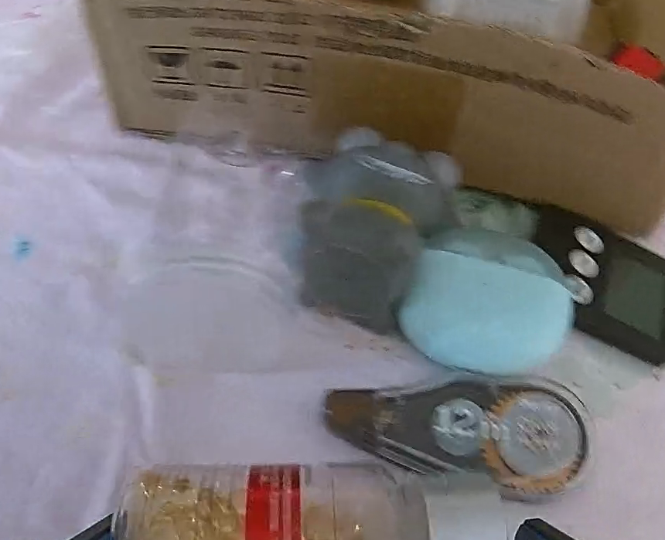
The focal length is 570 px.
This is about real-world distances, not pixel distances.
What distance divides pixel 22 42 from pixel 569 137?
0.329m

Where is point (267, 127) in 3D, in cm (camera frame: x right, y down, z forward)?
(-2.7, -6.0, 23.6)

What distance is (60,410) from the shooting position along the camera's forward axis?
0.570 ft

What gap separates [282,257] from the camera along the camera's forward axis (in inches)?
8.46

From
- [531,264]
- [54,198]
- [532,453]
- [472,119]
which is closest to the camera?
[532,453]

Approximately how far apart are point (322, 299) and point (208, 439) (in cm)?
5.9

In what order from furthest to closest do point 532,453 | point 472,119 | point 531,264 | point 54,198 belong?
point 54,198 > point 472,119 > point 531,264 > point 532,453

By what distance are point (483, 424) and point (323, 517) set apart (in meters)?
0.075

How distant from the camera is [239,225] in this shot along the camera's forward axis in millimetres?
224

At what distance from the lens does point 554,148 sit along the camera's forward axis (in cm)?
20.7

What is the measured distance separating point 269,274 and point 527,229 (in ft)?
0.350

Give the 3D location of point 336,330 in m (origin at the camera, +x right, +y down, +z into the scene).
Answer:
(0.001, 0.021, 0.197)

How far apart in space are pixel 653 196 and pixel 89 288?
22.3 centimetres

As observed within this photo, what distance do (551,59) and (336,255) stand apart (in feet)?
0.330

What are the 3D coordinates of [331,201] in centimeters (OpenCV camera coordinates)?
(0.0, -2.3, 19.1)

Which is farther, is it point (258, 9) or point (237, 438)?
point (258, 9)

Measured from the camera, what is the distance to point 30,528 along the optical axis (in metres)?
0.149

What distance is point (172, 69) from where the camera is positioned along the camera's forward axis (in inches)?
8.65

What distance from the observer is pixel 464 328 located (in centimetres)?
17.7

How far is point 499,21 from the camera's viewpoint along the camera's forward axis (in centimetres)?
27.8

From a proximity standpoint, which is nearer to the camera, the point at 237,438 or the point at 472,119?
the point at 237,438

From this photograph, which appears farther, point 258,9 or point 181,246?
point 181,246

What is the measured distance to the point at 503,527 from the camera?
0.111m
